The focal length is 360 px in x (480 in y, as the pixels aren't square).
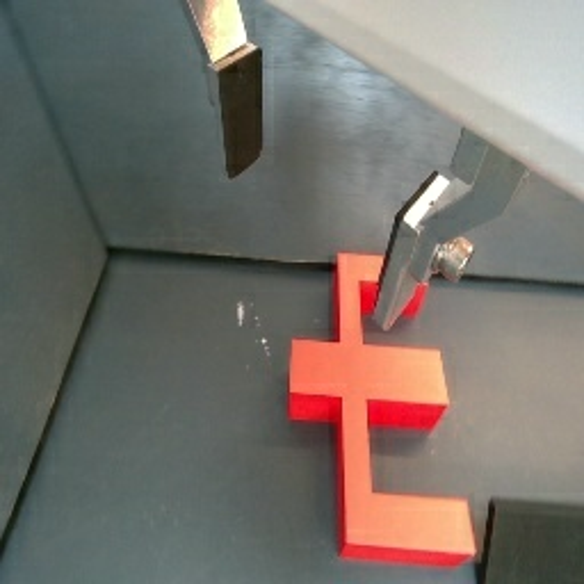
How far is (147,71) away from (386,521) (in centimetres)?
30.6

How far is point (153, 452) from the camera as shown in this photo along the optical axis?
23.5 centimetres

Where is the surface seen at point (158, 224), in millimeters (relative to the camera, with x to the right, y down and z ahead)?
(-109, -45, 308)

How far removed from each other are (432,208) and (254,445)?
17.5cm

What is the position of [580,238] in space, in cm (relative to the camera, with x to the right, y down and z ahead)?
(24.8, -3.5, 29.7)

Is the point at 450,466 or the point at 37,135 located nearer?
the point at 450,466

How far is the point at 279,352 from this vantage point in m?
0.273

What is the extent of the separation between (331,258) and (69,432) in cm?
21.8

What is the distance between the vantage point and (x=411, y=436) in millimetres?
243

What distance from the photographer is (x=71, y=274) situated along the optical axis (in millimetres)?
277

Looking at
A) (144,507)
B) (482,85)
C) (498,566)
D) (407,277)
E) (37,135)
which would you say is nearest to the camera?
(482,85)

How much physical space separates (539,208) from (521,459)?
0.159 meters

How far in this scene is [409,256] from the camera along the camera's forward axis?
4.56 inches

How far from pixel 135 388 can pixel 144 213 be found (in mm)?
117

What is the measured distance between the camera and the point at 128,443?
237 millimetres

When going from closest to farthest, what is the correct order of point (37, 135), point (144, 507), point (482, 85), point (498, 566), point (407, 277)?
1. point (482, 85)
2. point (407, 277)
3. point (498, 566)
4. point (144, 507)
5. point (37, 135)

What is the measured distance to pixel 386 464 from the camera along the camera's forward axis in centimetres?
23.4

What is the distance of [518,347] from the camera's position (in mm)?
278

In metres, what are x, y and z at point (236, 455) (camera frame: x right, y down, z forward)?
(-0.032, 0.080, 0.235)

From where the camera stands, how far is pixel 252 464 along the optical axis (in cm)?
23.3

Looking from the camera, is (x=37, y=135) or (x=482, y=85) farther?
(x=37, y=135)

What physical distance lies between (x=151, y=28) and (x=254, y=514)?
292 mm

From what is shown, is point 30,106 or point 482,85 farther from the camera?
point 30,106
